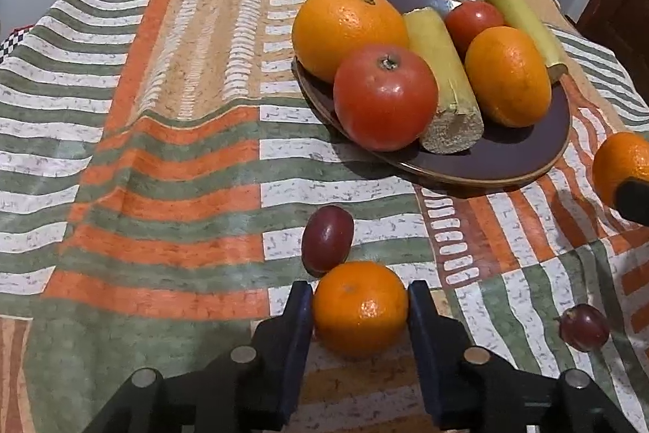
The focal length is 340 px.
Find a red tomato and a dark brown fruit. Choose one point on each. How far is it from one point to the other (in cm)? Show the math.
Red tomato: at (383, 86), depth ≈ 13.1 cm
Dark brown fruit: at (328, 233), depth ≈ 12.9 cm
Difference in the image plane ≈ 6.3 cm
Depth difference = 13.1 - 12.9 = 0.2 cm
Distance = sqrt(difference in the image plane^2 + depth difference^2) = sqrt(6.3^2 + 0.2^2) = 6.3 cm
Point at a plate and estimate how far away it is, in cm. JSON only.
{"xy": [509, 156], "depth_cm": 18.5}
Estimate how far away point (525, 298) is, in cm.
14.1
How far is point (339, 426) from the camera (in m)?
0.10
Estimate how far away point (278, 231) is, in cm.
14.5
